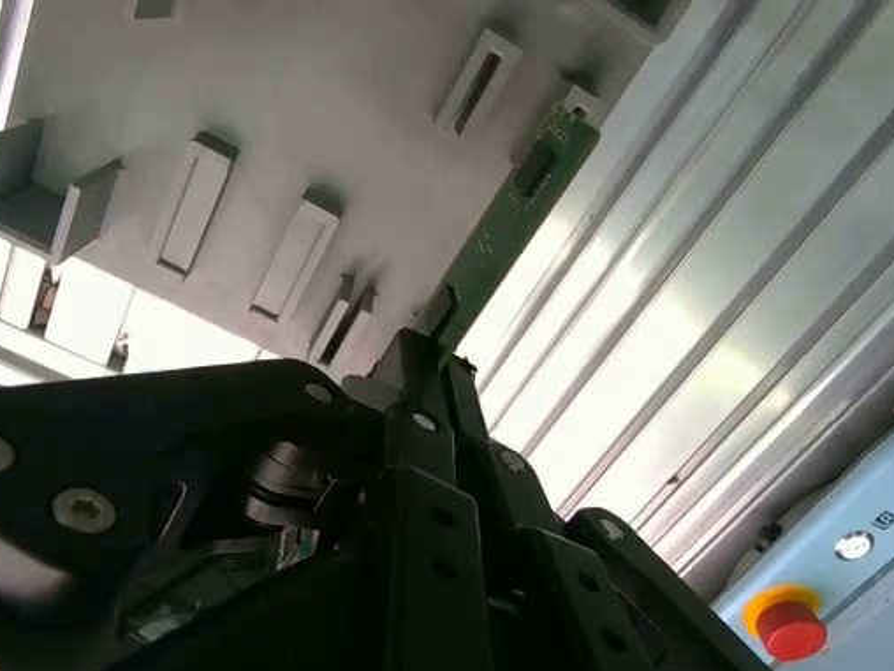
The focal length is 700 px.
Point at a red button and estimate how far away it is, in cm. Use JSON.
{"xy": [791, 633], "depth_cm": 33.1}
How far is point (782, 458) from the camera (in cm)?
35.0
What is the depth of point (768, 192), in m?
0.284
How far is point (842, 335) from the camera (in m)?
0.314
